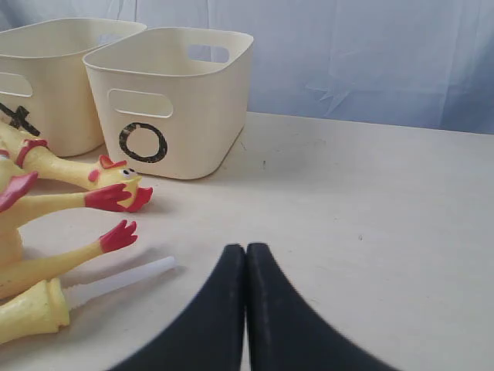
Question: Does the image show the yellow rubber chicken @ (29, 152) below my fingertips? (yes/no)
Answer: No

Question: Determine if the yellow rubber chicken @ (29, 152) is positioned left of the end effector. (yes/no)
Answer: Yes

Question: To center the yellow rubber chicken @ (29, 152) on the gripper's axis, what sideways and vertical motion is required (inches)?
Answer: Left 9.7 inches, down 2.6 inches

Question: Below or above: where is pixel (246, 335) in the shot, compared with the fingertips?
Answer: Below

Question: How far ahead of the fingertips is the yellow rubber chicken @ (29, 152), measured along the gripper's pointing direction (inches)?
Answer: 12.9 inches

